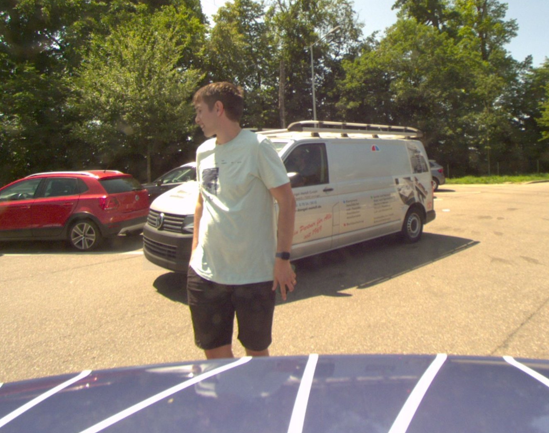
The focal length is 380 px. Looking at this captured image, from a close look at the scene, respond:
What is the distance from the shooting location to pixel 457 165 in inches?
1182

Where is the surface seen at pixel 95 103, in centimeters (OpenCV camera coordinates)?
(-729, -479, 1625)

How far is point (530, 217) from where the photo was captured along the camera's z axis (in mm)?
9525

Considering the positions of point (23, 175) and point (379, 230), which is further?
point (23, 175)

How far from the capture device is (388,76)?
90.2 ft

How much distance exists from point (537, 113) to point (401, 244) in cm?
3291

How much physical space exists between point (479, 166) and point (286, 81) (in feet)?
64.2

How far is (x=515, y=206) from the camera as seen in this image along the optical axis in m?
11.7

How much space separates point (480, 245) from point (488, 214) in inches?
163

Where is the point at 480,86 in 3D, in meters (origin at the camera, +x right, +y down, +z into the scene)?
(15.92, -9.88, 26.42)

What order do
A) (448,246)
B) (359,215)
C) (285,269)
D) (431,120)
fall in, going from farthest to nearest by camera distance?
(431,120)
(448,246)
(359,215)
(285,269)

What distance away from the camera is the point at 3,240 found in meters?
7.67

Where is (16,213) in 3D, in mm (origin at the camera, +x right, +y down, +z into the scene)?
(-4616, -105, 7563)

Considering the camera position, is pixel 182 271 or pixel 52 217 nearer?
pixel 182 271

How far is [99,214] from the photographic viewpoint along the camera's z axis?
7107mm

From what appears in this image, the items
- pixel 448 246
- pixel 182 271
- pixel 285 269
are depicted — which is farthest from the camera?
pixel 448 246

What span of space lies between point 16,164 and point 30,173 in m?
0.98

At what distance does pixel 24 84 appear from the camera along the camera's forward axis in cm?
2120

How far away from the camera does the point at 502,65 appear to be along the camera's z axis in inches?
1225

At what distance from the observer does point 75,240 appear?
290 inches

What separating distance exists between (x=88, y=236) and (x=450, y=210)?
9654 mm

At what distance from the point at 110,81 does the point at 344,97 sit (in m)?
15.2

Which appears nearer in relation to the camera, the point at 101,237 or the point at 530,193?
the point at 101,237
